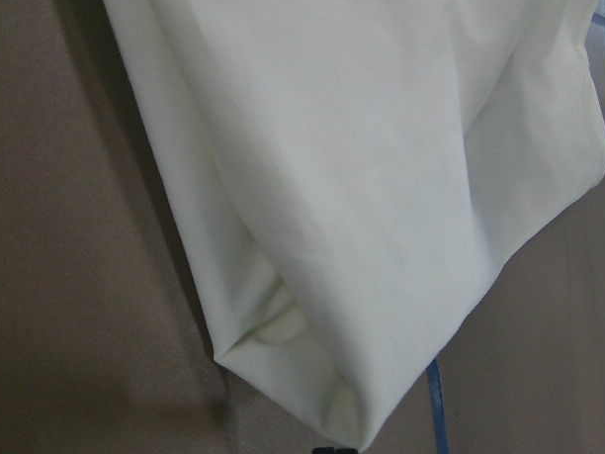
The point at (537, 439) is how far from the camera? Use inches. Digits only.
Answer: 13
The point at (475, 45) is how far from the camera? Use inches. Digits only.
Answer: 10
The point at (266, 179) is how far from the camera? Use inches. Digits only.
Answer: 6
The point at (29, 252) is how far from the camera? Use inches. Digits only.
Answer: 5
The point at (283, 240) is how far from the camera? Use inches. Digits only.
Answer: 6
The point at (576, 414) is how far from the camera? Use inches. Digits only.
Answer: 15
